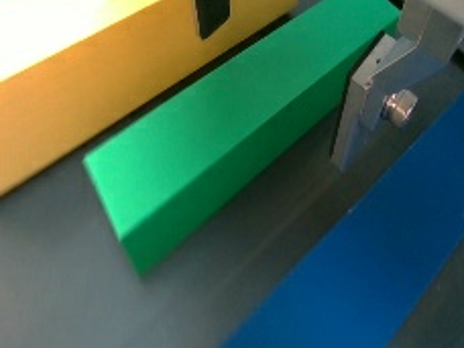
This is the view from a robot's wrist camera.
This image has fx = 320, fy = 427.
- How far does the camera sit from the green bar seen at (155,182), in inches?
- Looks like 5.5 inches.
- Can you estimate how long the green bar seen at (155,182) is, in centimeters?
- About 19.5 centimeters, I think.
